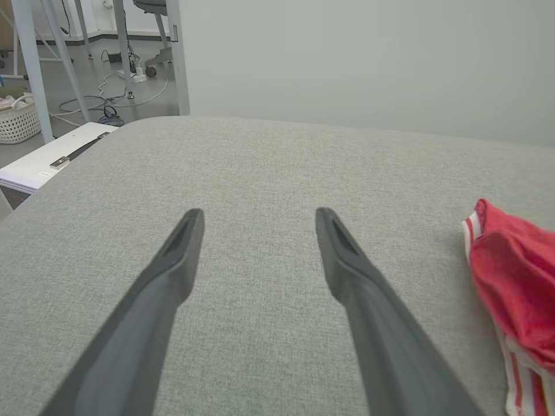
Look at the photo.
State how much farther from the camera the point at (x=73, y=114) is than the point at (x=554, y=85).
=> approx. 667 millimeters
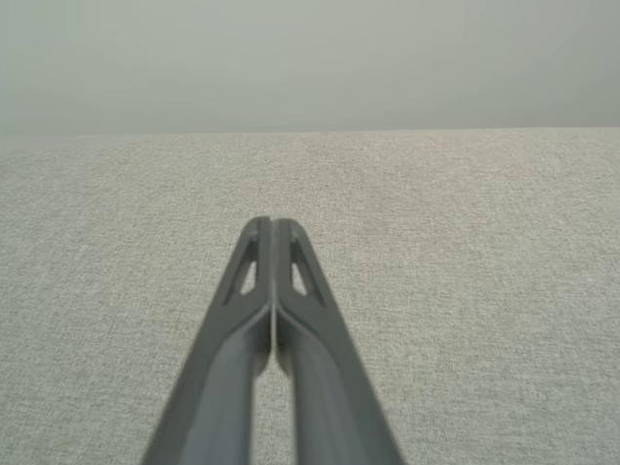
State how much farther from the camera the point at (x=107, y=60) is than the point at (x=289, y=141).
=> approx. 221 millimeters
